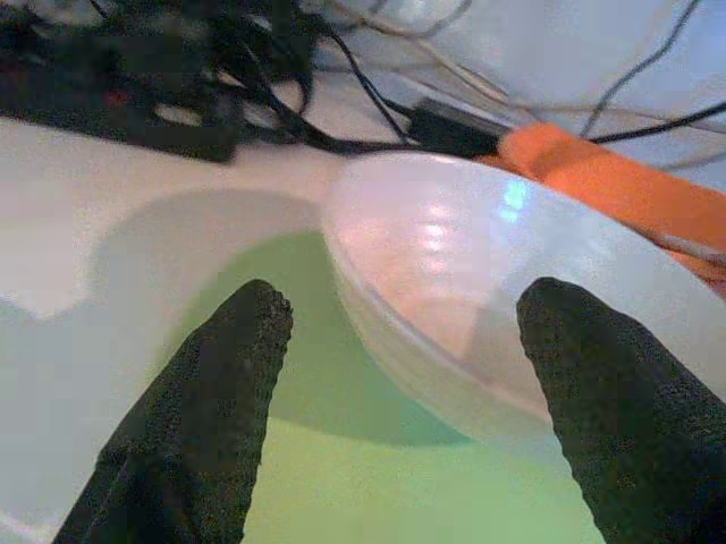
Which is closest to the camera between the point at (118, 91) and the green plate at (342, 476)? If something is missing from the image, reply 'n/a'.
the green plate at (342, 476)
